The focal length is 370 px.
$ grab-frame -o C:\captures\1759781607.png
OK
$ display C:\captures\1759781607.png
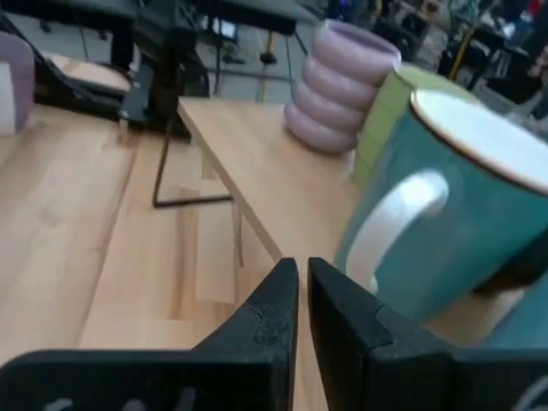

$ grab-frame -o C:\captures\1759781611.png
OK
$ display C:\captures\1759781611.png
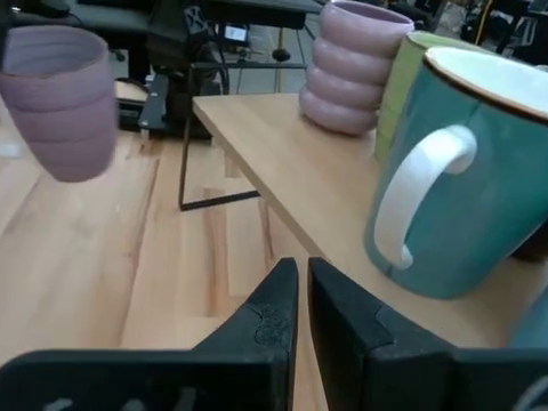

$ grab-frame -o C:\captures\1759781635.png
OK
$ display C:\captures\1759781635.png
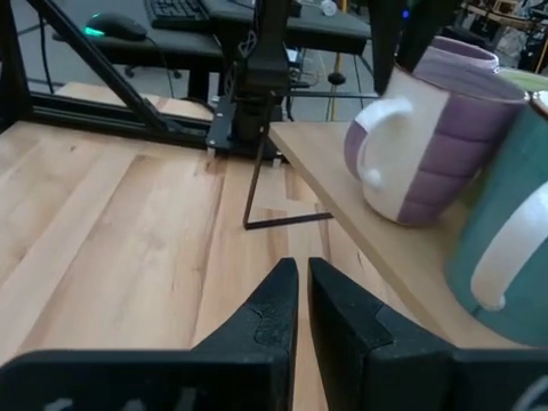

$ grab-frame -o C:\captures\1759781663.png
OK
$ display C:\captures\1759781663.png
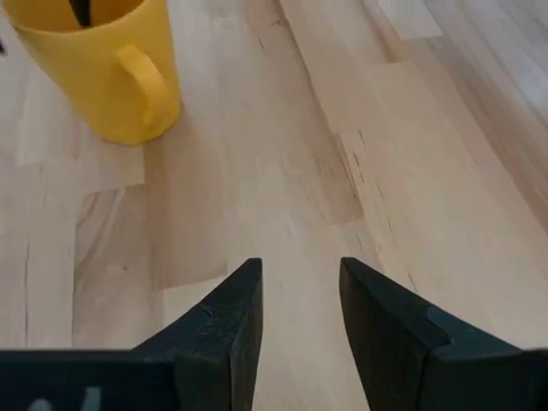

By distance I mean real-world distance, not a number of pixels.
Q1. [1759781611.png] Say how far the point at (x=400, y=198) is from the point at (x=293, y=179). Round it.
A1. Around 14 cm, point to point.

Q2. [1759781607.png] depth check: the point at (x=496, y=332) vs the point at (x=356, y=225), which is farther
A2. That would be the point at (x=356, y=225).

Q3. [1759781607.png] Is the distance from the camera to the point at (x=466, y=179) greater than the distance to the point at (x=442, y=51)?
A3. no

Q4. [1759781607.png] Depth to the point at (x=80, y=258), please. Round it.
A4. Depth: 36 cm.

